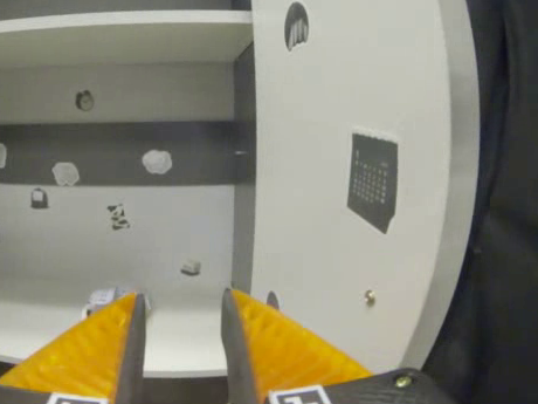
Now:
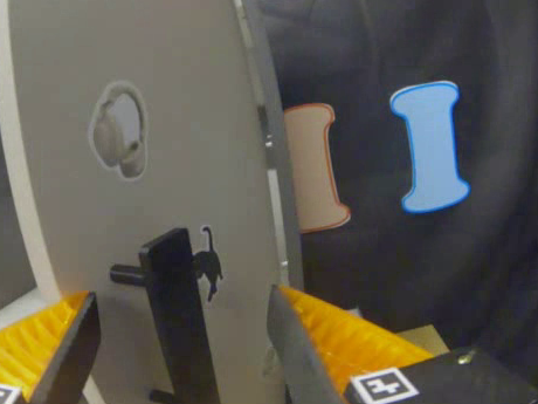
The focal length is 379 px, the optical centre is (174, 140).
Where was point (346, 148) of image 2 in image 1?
hidden
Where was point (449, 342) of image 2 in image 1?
hidden
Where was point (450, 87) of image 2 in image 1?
hidden
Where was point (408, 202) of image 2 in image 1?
hidden
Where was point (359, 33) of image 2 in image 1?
hidden
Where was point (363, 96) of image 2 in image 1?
hidden
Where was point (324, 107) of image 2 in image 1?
hidden
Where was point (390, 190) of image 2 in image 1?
hidden
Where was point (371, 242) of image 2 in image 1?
hidden
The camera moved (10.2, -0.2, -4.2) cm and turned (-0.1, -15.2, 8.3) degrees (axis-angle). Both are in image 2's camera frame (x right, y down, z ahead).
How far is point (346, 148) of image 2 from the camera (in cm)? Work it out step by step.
Same point in image 1: hidden, so can't triangulate
Estimated depth ≈ 73.7 cm
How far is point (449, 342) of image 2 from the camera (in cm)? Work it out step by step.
Same point in image 1: hidden, so can't triangulate
Estimated depth ≈ 59.9 cm
